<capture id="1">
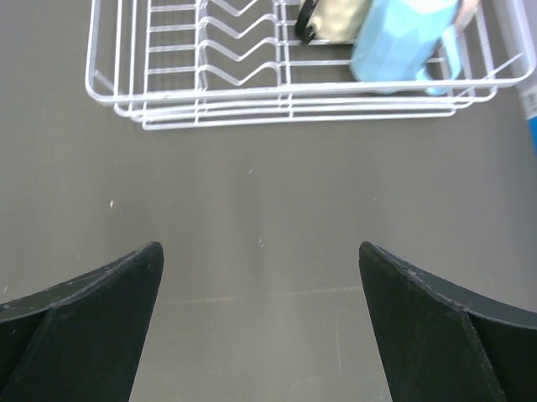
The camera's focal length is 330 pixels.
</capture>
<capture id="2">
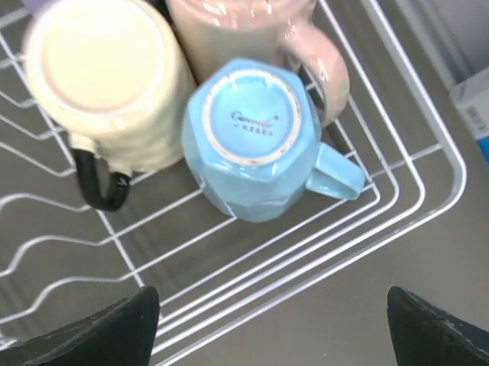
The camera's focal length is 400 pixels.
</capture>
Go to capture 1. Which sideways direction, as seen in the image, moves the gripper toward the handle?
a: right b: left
a
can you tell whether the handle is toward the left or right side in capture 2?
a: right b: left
a
